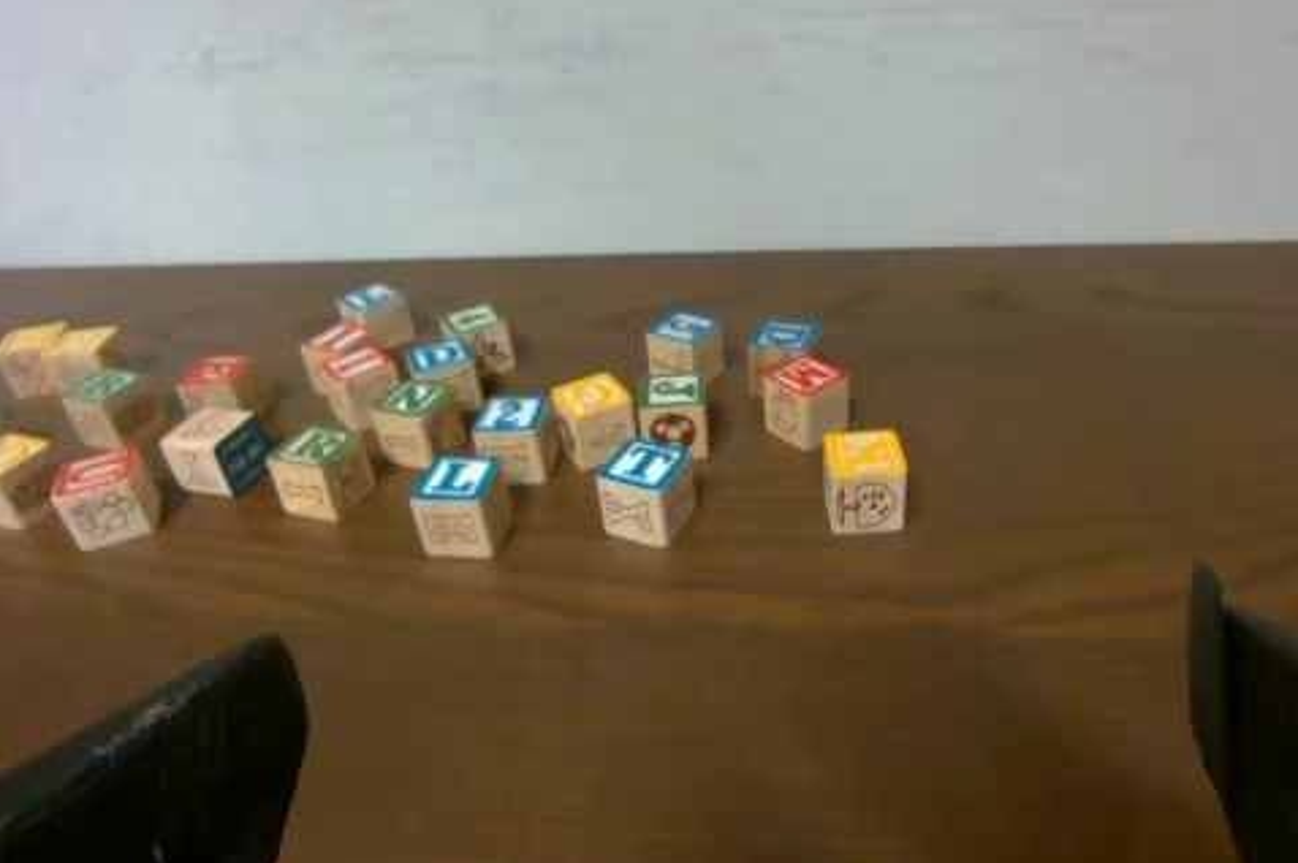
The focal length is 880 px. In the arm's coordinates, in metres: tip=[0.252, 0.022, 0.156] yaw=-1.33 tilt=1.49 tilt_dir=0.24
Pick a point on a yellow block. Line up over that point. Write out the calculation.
Yellow block: pixel (864, 454)
Going straight down, the gripper lands: below the image
Gap right in the image ≈ 0.048 m
Gap up in the image ≈ 0.235 m
Image right, in the arm's axes = (cos(yaw), sin(yaw)) = (cos(-1.33), sin(-1.33)) = (0.238, -0.971)
Image up, in the arm's axes = (-sin(yaw), cos(yaw)) = (0.971, 0.238)
Move = gap right × image right + gap up × image up = 0.048 × (0.238, -0.971) + 0.235 × (0.971, 0.238) = (0.240, 0.009) m
Target = tip + move = (0.252, 0.022) + (0.240, 0.009) = (0.492, 0.031) m
Distance to move = √(0.240² + 0.009²) = 0.240 m
Lined up before moving (within 0.02 m)? 0.240 ≥ 0.02, so no
